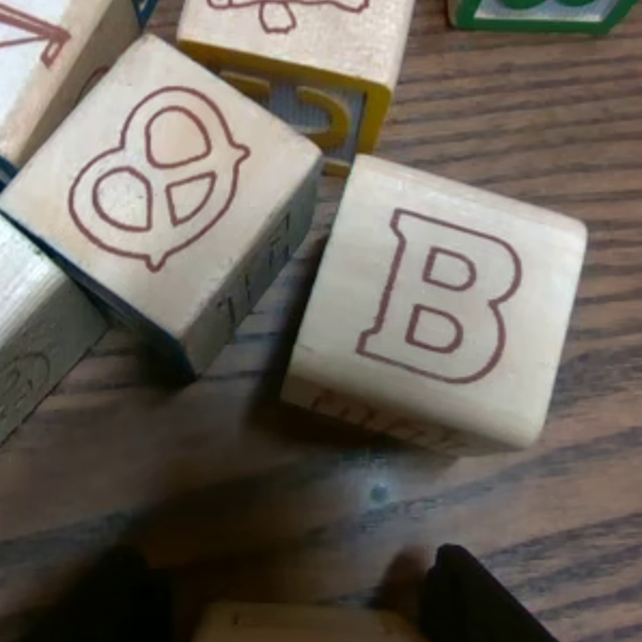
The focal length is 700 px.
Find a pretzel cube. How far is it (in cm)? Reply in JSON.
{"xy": [162, 197], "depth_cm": 8.5}
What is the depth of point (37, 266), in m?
0.083
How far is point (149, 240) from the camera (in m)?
0.084
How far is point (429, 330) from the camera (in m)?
0.082
